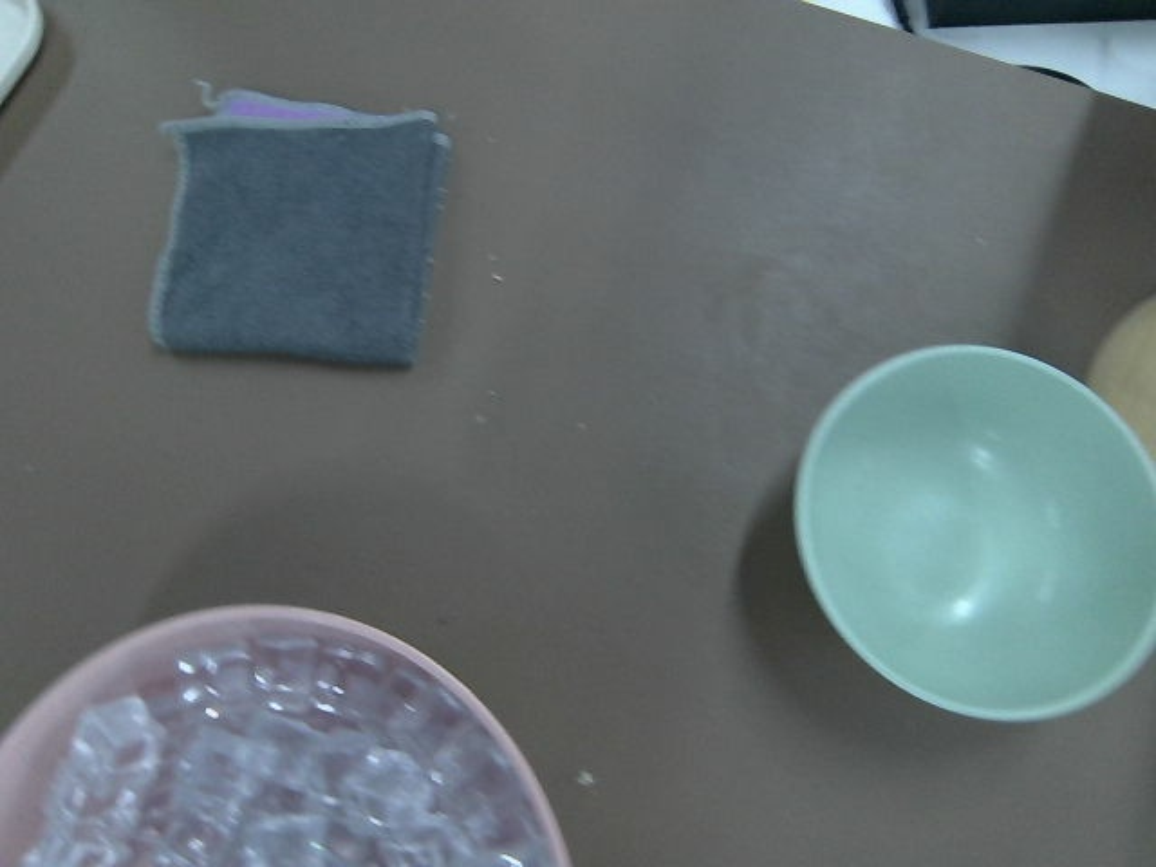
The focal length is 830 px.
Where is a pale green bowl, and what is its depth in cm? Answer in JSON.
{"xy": [978, 495], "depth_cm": 34.7}
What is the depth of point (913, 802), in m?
0.34
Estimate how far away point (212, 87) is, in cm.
42.4
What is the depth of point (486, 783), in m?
0.28
